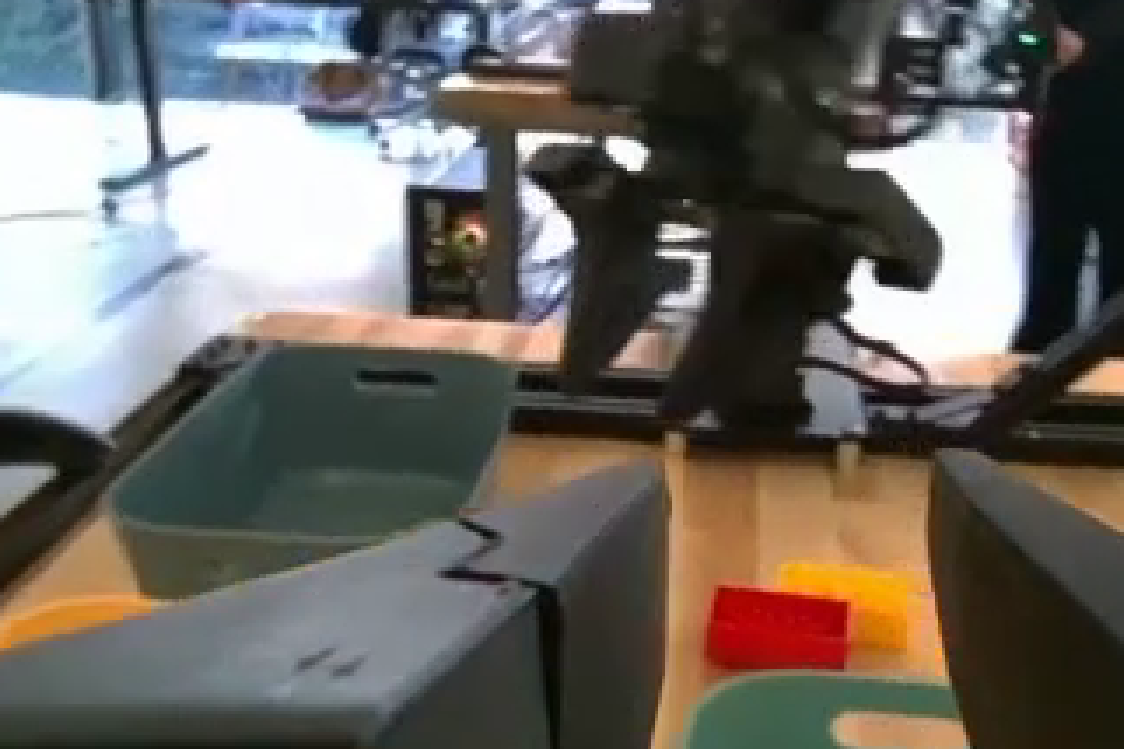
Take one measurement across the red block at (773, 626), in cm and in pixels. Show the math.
True size: about 6.2 cm
Endpoints: (709, 626), (845, 626)
Size in the image = 845 - 709 = 136 px
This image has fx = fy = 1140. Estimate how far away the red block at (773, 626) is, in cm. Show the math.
Depth = focal length * true size / size in the image = 1140 * 6.2 / 136 = 52.0 cm
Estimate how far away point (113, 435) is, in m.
0.633
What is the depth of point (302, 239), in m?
3.419
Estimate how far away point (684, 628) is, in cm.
53.2
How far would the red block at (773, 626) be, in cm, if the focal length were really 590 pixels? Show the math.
Depth = focal length * true size / size in the image = 590 * 6.2 / 136 = 26.9 cm
